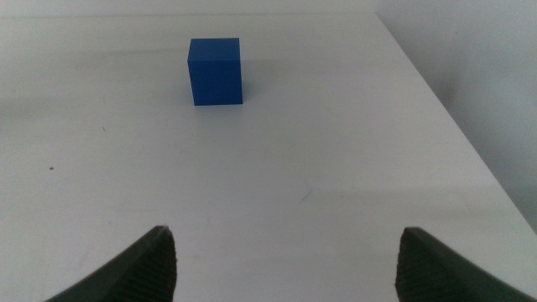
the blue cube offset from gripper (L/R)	left 57 mm
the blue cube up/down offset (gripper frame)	up 18 mm
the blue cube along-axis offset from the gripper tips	275 mm
